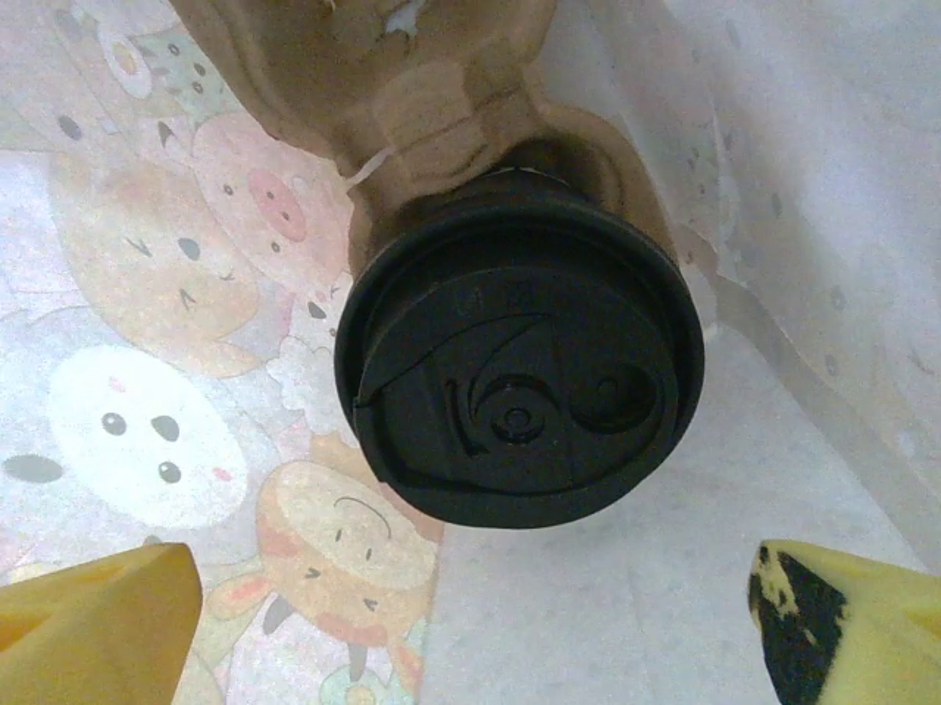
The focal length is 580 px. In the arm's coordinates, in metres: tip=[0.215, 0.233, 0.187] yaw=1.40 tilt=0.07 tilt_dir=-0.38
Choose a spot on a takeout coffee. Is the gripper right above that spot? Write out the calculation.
Takeout coffee: pixel (515, 375)
Where the gripper would land: (474, 412)
Gap right in the image: about 0.010 m
Gap up in the image: about 0.009 m
Image right, in the arm's axes = (cos(yaw), sin(yaw)) = (cos(1.40), sin(1.40)) = (0.170, 0.985)
Image up, in the arm's axes = (-sin(yaw), cos(yaw)) = (-0.985, 0.170)
Move = gap right * image right + gap up * image up = 0.010 * (0.170, 0.985) + 0.009 * (-0.985, 0.170) = (-0.007, 0.011) m
Target = tip + move = (0.215, 0.233) + (-0.007, 0.011) = (0.208, 0.244) m
Distance to move = sqrt((-0.007)^2 + 0.011^2) = 0.013 m
Lined up (within 0.02 m)? 0.013 < 0.02, so yes
